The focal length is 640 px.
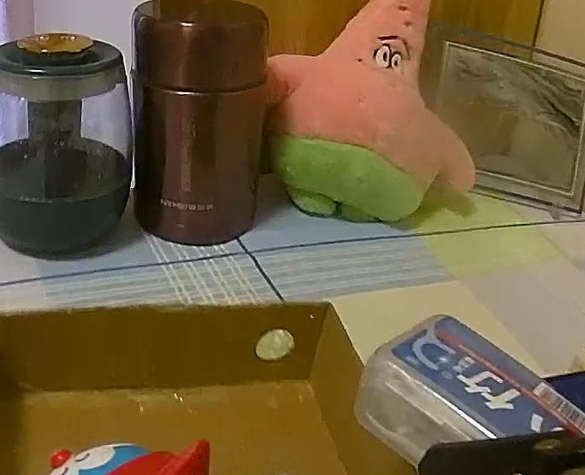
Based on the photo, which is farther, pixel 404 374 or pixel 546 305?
pixel 546 305

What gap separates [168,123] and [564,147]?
46.7cm

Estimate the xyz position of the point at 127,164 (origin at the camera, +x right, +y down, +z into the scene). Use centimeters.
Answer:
(-13.3, -6.2, 51.1)

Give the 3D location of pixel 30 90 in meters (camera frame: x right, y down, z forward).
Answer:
(-0.180, -0.110, 0.421)

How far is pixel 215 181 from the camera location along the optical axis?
52.0cm

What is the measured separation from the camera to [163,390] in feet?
1.257

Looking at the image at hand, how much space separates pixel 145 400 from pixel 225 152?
221 mm

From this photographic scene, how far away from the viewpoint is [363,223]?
0.614 meters

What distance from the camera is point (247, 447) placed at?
36.0 cm

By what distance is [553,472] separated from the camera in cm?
14.9

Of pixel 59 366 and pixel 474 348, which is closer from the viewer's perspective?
pixel 474 348

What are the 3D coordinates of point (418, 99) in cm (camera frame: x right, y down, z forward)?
(12.2, -13.0, 58.7)

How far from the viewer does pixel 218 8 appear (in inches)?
19.45

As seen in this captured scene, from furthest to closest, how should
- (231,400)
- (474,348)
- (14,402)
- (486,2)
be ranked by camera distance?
(486,2), (231,400), (14,402), (474,348)

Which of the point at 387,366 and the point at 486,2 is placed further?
the point at 486,2

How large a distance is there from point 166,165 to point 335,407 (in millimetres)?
242

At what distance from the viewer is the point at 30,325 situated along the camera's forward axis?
1.097ft

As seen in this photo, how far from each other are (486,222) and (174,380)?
1.342ft

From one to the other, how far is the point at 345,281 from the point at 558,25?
0.485 meters

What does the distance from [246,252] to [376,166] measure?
0.454 feet

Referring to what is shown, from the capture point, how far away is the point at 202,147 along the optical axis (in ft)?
1.646

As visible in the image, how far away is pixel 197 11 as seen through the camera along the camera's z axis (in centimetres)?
48.5

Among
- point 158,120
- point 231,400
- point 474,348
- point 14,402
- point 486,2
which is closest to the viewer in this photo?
point 474,348
